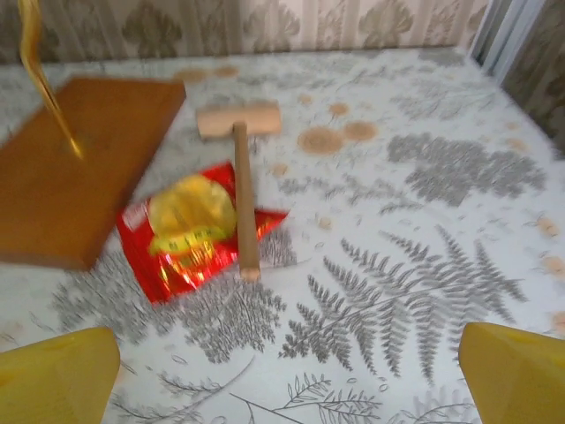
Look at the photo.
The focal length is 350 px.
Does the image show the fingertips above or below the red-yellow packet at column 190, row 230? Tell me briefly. The fingertips appear below the red-yellow packet at column 190, row 230 in the image.
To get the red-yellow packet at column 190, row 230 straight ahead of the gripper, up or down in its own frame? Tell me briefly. It's down.
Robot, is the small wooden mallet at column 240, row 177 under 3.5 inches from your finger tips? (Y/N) N
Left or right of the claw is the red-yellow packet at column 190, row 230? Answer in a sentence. With the gripper as reference, the red-yellow packet at column 190, row 230 sits to the left.
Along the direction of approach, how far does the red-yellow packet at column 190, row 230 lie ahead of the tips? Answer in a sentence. The gripper's remaining advance to be level with the red-yellow packet at column 190, row 230 is 12.6 centimeters.
